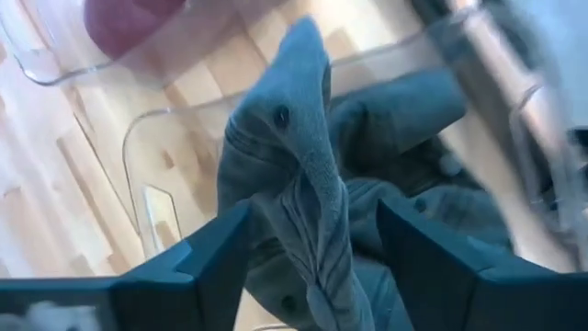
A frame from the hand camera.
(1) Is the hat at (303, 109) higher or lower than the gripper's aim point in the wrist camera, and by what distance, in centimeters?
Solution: 3.8 up
